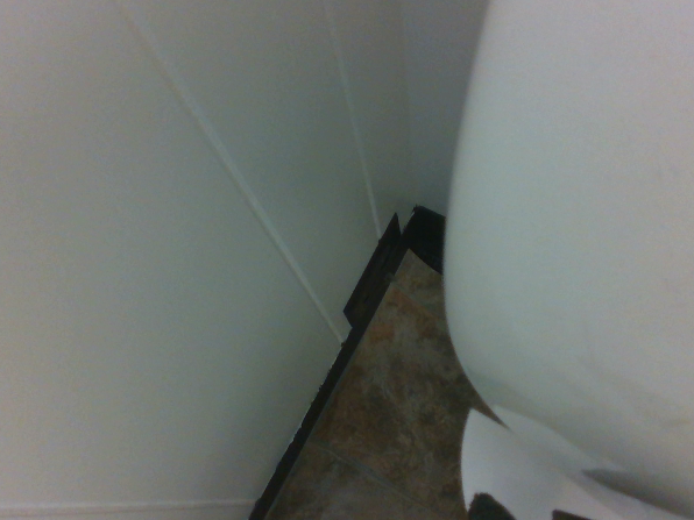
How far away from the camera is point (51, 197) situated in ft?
0.880

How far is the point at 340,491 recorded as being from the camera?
0.744 meters

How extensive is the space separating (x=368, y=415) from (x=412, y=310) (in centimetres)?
12.7

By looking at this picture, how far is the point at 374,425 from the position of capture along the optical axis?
2.499 ft

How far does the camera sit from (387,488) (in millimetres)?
744

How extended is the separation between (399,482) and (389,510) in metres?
0.030

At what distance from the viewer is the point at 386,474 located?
0.748 metres

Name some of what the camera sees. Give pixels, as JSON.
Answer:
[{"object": "black baseboard", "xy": [358, 318]}]

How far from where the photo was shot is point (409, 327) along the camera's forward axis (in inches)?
31.05

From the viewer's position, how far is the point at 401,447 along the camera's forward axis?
754 mm

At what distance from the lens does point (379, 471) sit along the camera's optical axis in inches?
29.47

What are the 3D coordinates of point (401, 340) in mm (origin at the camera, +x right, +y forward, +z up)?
(60, 785, -90)

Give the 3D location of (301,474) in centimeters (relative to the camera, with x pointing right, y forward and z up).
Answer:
(-4.9, 74.9, -22.7)
